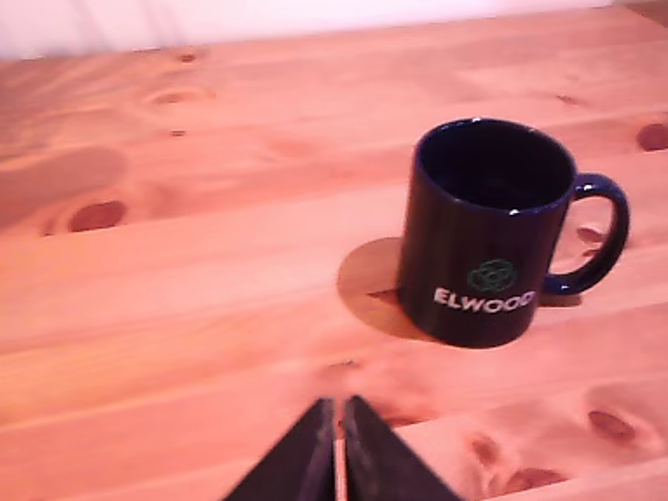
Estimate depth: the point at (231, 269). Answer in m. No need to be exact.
Roughly 0.46 m from the viewpoint.
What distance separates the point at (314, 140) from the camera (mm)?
It's roughly 567 mm from the lens.
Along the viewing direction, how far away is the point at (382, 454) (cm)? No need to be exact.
11 cm from the camera.
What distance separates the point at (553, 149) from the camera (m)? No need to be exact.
Roughly 0.41 m from the viewpoint.
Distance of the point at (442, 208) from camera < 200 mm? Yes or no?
No
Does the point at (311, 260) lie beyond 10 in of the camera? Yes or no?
Yes
